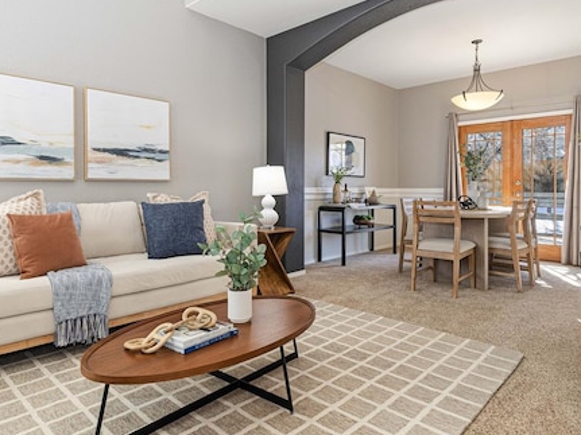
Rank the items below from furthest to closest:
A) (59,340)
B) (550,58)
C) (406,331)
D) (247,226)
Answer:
(550,58) > (406,331) > (59,340) > (247,226)

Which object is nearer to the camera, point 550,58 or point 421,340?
point 421,340

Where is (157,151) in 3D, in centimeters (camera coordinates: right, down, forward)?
(-119, -60, 361)

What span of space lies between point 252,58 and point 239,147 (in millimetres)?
993

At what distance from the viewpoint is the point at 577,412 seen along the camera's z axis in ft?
5.99

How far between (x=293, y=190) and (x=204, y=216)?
4.17 feet

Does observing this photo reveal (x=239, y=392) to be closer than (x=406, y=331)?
Yes

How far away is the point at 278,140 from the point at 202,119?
2.80ft

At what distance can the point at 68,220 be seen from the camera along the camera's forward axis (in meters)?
2.63

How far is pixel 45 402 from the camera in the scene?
1910 mm

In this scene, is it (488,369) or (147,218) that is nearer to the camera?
(488,369)

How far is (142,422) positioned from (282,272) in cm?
217

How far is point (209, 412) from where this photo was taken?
1.82 m

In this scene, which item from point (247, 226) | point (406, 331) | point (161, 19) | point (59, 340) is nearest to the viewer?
point (247, 226)

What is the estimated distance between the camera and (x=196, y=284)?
2.99 m

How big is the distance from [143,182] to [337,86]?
3250 millimetres

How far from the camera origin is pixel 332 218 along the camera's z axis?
5.66 meters

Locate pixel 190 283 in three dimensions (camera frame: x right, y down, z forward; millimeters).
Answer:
(-716, 465, 2957)

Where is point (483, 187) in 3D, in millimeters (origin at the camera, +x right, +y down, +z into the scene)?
(2023, -322, 4303)

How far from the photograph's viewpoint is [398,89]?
6.77m

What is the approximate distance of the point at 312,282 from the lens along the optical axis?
4298 millimetres

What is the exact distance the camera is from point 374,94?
20.7 ft

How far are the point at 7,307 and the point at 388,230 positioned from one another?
18.1 feet
